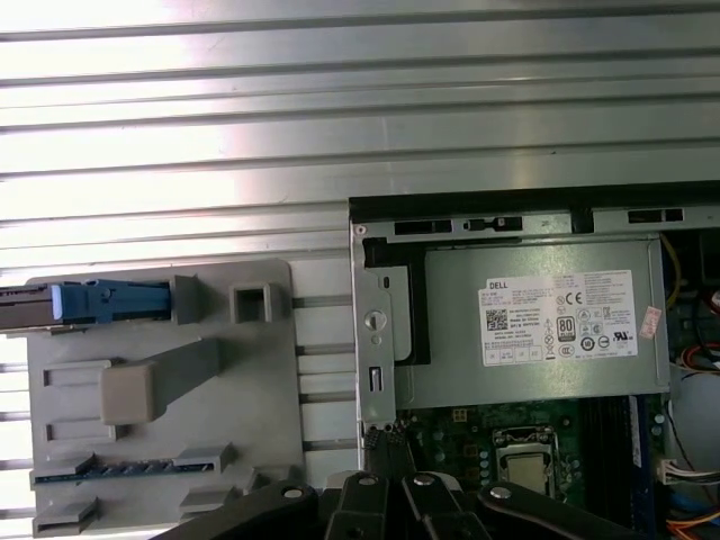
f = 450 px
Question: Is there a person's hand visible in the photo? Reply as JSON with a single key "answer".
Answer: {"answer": "no"}

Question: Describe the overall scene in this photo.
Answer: An opened desktop computer sits on a ridged metal surface, with its metal power supply, green circuit board and some wires showing. To its left is a grey fixture holding a few parts, including a blue piece. Dark gripper fingers reach in from the bottom edge.

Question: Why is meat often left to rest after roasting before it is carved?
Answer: Resting helps the meat keep more of its juices when it is cut.

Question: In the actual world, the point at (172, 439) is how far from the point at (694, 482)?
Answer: 39.9 centimetres

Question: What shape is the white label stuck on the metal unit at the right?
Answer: The white label is rectangular.

